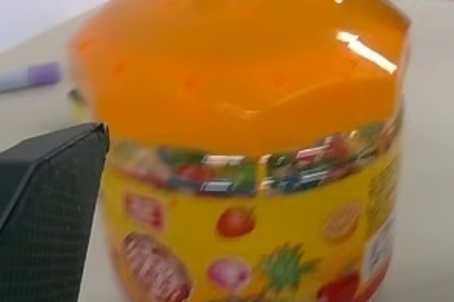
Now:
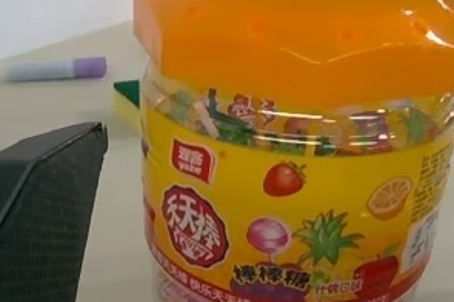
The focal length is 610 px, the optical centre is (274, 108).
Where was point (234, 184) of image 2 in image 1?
[188, 230]
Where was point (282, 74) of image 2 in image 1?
[220, 126]
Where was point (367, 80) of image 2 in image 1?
[305, 120]
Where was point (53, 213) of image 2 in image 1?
on the gripper
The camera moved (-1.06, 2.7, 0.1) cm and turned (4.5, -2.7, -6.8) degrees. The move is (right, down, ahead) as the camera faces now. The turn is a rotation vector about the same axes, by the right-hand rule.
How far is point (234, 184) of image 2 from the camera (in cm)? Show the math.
Match in image 1: (188, 230)
Lens distortion: small
Corrected for the turn = (188, 230) rotated by (-4.5, 2.7, 6.8) degrees = (199, 270)
Shift in y = 270 - 184 = 86 px
Pixels from centre = 270 - 108 = 162 px
Depth = (focal length * move down - pixels from centre * move ahead) / shift = (610 * 2.7 - 162 * 0.1) / 86 = (1647 - 16.2) / 86 = 1630.8 / 86 = 19.0 cm
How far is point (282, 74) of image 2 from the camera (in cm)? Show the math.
Match in image 1: (220, 126)
Lens distortion: small
Corrected for the turn = (220, 126) rotated by (-4.5, 2.7, 6.8) degrees = (244, 169)
Shift in y = 169 - 74 = 95 px
Pixels from centre = 169 - 108 = 61 px
Depth = (focal length * move down - pixels from centre * move ahead) / shift = (610 * 2.7 - 61 * 0.1) / 95 = (1647 - 6.1) / 95 = 1640.9 / 95 = 17.3 cm
